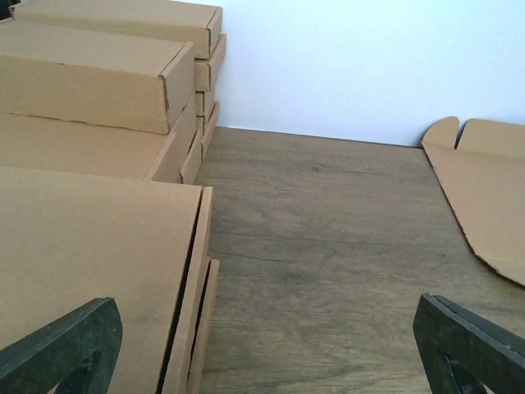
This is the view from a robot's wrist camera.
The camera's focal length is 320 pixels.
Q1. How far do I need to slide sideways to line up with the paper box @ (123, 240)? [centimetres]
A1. That's 7.3 cm left.

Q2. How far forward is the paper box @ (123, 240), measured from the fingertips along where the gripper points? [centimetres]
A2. About 6.7 cm, forward only.

